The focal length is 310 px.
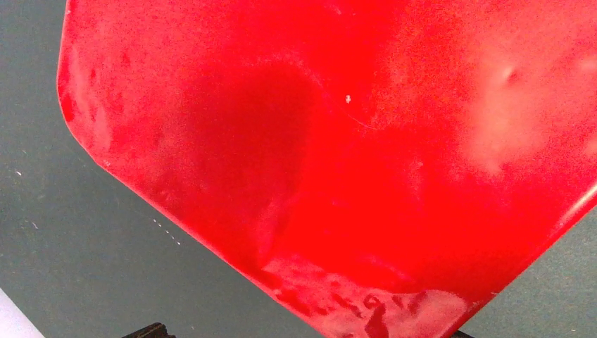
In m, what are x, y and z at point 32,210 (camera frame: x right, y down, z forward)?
(-0.274, 0.040, 0.309)

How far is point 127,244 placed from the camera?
10.06 inches

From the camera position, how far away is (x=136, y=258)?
25.4cm

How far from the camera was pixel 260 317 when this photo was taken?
21.0cm

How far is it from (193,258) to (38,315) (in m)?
0.289

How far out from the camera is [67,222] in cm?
28.6

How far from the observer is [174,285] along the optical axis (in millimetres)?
241

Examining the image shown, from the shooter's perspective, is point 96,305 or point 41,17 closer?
point 41,17

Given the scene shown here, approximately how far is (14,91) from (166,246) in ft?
0.678

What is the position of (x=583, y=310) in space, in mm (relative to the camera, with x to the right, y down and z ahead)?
(122, 60, 132)

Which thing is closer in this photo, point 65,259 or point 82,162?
point 82,162

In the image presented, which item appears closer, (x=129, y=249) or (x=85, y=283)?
(x=129, y=249)

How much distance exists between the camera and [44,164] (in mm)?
281

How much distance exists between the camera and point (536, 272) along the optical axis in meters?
0.136

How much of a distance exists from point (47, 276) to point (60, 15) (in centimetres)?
26.8

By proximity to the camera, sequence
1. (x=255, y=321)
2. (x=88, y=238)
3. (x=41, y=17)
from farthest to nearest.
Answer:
(x=88, y=238), (x=41, y=17), (x=255, y=321)

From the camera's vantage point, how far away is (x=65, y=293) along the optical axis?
12.57 inches

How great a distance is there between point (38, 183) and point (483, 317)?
1.236 ft

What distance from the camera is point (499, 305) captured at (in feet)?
0.477

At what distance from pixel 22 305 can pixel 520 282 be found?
51.0cm

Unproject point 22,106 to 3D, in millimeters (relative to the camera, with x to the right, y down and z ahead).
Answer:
(-252, -59, 274)

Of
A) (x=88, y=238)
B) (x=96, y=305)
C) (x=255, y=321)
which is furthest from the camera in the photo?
(x=96, y=305)

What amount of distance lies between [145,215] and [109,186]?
0.139 ft
